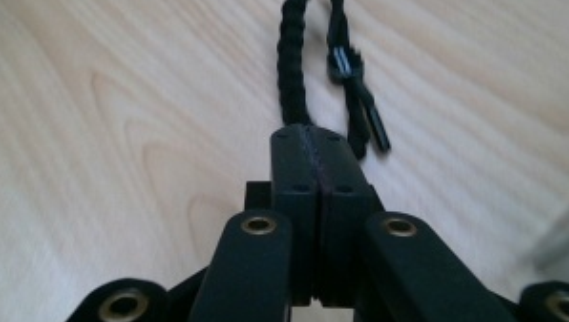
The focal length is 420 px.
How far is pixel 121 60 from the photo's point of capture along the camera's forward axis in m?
0.177

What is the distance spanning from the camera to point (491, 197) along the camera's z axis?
0.141 m

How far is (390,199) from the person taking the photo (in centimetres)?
14.2

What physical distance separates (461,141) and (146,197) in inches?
4.51

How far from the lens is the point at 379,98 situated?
6.38 inches

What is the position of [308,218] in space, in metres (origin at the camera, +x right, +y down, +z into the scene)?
(0.004, 0.011, 0.079)

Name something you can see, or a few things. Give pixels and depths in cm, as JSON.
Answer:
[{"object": "braid", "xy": [293, 40], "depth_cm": 16.7}]

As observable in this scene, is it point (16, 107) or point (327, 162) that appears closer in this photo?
point (327, 162)

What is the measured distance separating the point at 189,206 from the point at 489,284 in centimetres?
9.8

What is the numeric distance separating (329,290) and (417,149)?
0.279ft

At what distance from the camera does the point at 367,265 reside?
0.239ft

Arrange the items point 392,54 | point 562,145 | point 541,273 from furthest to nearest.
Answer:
1. point 392,54
2. point 562,145
3. point 541,273

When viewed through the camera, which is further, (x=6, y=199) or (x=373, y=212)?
(x=6, y=199)

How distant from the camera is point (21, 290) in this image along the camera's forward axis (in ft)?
0.431

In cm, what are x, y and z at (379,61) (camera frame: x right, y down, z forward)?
(3.9, -4.1, 17.1)

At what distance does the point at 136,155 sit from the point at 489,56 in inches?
5.74

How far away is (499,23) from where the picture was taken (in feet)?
0.585

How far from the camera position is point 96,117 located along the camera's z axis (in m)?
0.163
